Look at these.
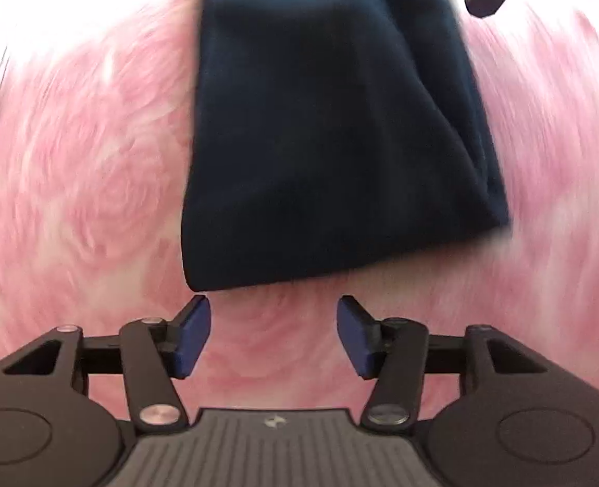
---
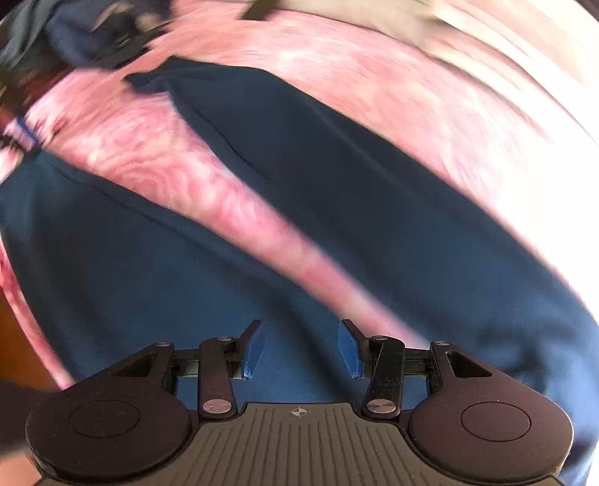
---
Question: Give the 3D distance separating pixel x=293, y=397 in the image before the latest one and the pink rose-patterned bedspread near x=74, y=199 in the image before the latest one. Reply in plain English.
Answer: Roughly 25.2 cm in a straight line.

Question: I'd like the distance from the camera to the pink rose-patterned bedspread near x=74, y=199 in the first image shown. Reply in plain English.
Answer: 29.9 cm or so.

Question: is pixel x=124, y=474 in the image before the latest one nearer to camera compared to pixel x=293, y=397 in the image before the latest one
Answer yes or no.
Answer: Yes

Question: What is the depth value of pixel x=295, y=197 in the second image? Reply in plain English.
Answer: Somewhere near 22.4 cm.

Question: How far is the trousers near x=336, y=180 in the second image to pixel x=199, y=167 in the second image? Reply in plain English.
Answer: 12.1 cm

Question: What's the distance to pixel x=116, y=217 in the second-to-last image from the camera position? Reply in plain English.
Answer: That's 27.3 cm.

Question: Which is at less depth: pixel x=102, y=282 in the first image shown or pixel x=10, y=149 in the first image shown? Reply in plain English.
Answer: Closer: pixel x=102, y=282 in the first image shown

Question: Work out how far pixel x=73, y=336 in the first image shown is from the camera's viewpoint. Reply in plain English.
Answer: The camera is 8.5 cm from pixel x=73, y=336 in the first image shown.

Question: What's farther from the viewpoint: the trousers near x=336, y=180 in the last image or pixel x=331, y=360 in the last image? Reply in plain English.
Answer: The trousers near x=336, y=180 in the last image is deeper.

